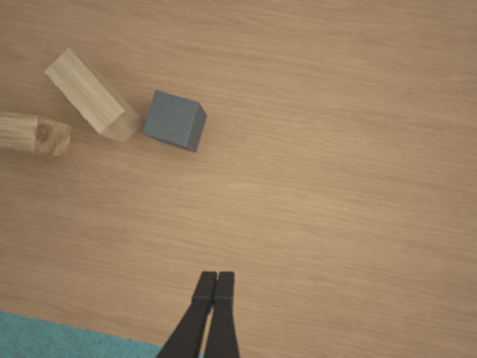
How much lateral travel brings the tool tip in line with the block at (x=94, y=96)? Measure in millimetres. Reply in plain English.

Lining my fingers up with the block at (x=94, y=96) takes a sideways move of 102 millimetres to the left.

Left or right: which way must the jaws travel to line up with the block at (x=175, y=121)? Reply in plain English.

Relative to the gripper, the block at (x=175, y=121) is on the left.

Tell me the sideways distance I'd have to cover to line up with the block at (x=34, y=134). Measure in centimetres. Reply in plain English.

To line the gripper up with the block at (x=34, y=134), it needs to move 15.3 centimetres to the left.

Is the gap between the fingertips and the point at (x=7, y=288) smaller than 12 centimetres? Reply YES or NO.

NO

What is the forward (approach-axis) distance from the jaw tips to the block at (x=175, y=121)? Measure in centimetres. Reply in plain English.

The forward distance from the fingertips along the tool axis to the block at (x=175, y=121) is 5.3 centimetres.

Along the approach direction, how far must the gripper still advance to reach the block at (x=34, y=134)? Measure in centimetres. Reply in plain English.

Projected onto the approach axis, the distance from the fingertips to the block at (x=34, y=134) comes to 5.8 centimetres.

